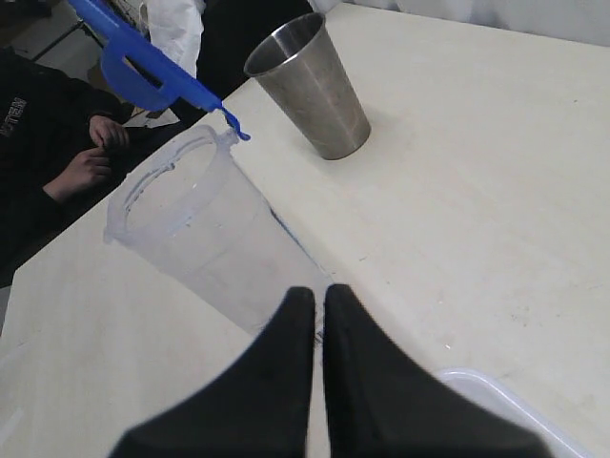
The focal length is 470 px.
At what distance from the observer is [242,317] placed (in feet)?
0.927

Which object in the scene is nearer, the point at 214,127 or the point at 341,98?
the point at 341,98

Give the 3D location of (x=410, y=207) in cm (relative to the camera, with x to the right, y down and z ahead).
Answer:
(8.6, -0.2, 38.1)

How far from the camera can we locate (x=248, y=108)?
68.7 centimetres

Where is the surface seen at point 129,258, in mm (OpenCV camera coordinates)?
(-215, 59, 578)

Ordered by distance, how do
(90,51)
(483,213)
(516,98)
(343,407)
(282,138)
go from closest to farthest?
(343,407) < (483,213) < (516,98) < (282,138) < (90,51)

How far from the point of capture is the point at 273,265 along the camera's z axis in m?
0.268

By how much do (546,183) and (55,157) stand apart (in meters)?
1.141

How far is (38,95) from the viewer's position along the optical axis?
1140 millimetres

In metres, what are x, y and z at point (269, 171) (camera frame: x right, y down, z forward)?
(-0.040, -0.044, 0.537)

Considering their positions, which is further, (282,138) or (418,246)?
(282,138)

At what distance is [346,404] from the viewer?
7.1 centimetres

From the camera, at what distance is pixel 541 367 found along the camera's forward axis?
25.1 centimetres

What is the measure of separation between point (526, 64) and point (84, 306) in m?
0.535

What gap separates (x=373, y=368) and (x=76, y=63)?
10.774ft

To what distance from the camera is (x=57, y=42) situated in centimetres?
281.1

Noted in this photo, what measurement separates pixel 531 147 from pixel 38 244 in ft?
3.357

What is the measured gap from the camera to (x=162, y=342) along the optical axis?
1.430ft

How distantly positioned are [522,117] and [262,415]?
380 mm

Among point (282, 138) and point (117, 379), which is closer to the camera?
point (117, 379)

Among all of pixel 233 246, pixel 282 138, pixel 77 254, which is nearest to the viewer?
pixel 233 246

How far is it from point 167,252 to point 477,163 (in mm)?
252

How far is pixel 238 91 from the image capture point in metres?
0.753
